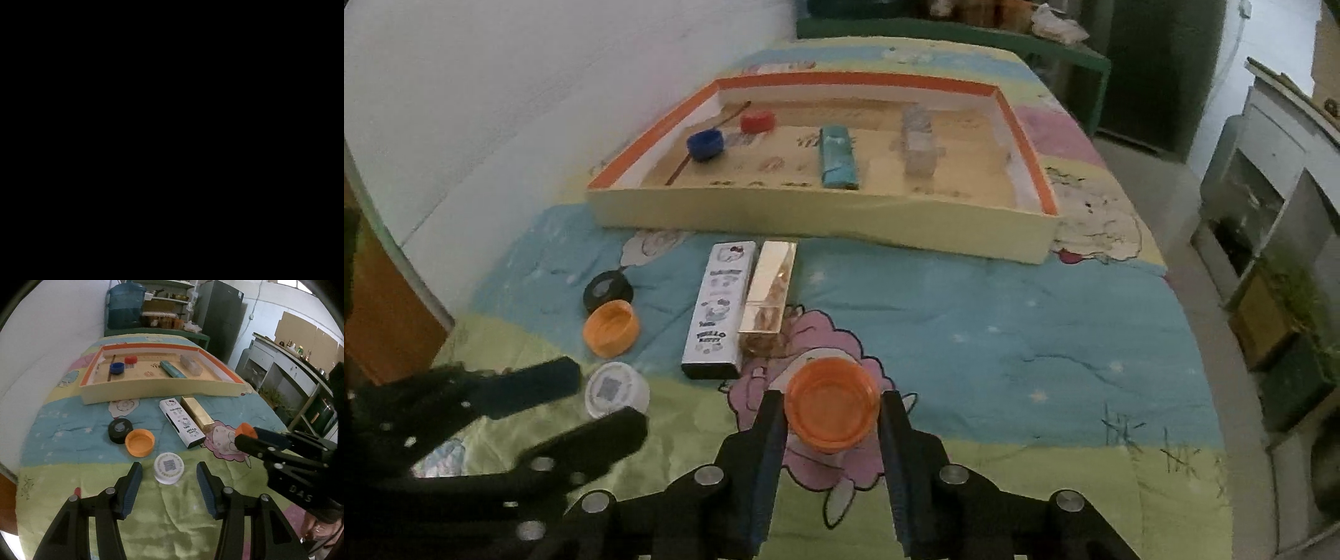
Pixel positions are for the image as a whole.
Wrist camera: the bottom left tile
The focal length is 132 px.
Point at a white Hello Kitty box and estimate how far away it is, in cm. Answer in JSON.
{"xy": [181, 422], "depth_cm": 16.0}
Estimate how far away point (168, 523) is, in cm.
9.5
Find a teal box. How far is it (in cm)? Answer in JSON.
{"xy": [173, 372], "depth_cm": 24.0}
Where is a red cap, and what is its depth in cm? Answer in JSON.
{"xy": [131, 360], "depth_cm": 25.3}
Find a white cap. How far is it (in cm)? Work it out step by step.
Location: (169, 471)
Opposite edges: (167, 452), (170, 484)
Size in the image = √((170 − 167)² + (484 − 452)²) = 32 px
Actual size ≈ 3.1 cm
Distance from the camera = focal length × actual size ÷ size in the image = 132 × 3.1 ÷ 32 = 12.8 cm
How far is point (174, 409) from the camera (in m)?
0.173
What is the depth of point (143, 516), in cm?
9.6
